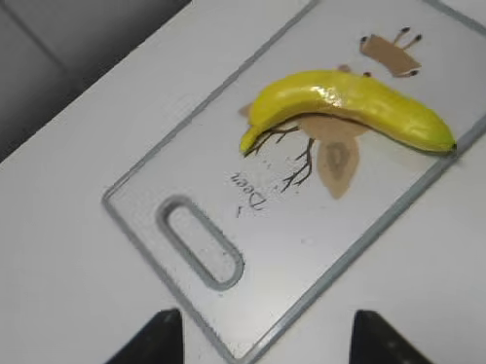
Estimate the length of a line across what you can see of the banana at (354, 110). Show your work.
Real span ≈ 16.0 cm
Edge pixels: (249, 112), (431, 110)
Span in pixels = √((431 - 249)² + (112 - 110)²) = 182 px
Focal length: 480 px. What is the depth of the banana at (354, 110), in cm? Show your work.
Depth = focal length × real span / span in pixels = 480 × 16.0 / 182 = 42.2 cm
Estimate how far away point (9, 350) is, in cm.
45.9
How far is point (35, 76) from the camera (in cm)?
54.1
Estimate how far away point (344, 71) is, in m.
0.463
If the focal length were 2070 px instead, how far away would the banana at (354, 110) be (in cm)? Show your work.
Depth = focal length × real span / span in pixels = 2070 × 16.0 / 182 = 182.0 cm
